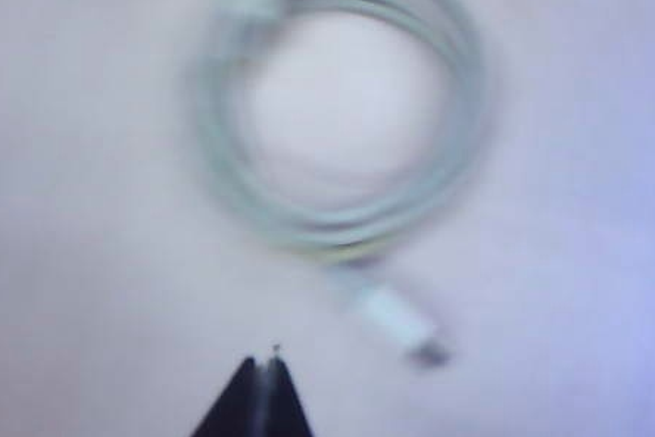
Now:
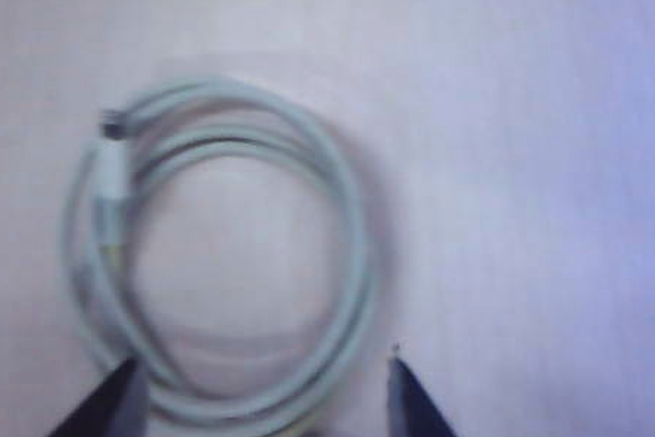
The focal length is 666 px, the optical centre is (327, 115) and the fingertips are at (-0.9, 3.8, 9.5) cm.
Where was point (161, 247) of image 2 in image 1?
[287, 74]
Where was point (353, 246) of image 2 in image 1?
[470, 106]
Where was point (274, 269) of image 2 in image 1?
[382, 118]
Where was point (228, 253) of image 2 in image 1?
[344, 95]
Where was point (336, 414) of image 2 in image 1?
[401, 249]
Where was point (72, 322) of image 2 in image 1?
[195, 110]
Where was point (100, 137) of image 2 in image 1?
out of view
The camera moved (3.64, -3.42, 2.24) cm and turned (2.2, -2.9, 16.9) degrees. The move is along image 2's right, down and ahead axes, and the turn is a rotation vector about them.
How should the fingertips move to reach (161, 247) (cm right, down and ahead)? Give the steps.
Same point in image 1: (287, 74)
Lens distortion: small
Without the rotation = (287, 74) rotated by (-2.2, 2.9, -16.9) degrees = (314, 108)
Parallax in x = 314 − 161 = 153 px
Pixels from centre = 314 − 327 = -13 px
Depth = (focal length × move right − pixels from centre × move ahead) ÷ parallax = (666 × 3.64 − (-13) × 2.24) ÷ 153 = (2424.24 − (-29.12)) ÷ 153 = 2453.36 ÷ 153 = 16.0 cm
Right of the camera = (x − centre x) × depth ÷ focal length = (161 − 327) × 16.0 ÷ 666 = -4.0 cm
Down from the camera = (y − centre y) × depth ÷ focal length = (247 − 115) × 16.0 ÷ 666 = 3.2 cm
Offset = (right, down, depth) − fingertips = (-4.0, 3.2, 16.0) − (-0.9, 3.8, 9.5) = (-3.1, -0.6, 6.5) cm
Between the fingers? no
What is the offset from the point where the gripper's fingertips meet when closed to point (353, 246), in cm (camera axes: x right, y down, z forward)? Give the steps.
Same point in image 1: (470, 106)
Lens distortion: small
Without the rotation = (470, 106) rotated by (-2.2, 2.9, -16.9) degrees = (500, 85)
Parallax in y = 85 − 246 = -161 px
Pixels from centre = 85 − 115 = -30 px
Depth = (focal length × move down − pixels from centre × move ahead) ÷ parallax = (666 × (-3.42) − (-30) × 2.24) ÷ (-161) = (-2277.72 − (-67.2)) ÷ (-161) = -2210.52 ÷ (-161) = 13.7 cm
Right of the camera = (x − centre x) × depth ÷ focal length = (353 − 327) × 13.7 ÷ 666 = 0.5 cm
Down from the camera = (y − centre y) × depth ÷ focal length = (246 − 115) × 13.7 ÷ 666 = 2.7 cm
Offset = (right, down, depth) − fingertips = (0.5, 2.7, 13.7) − (-0.9, 3.8, 9.5) = (1.4, -1.1, 4.2) cm
Between the fingers? no
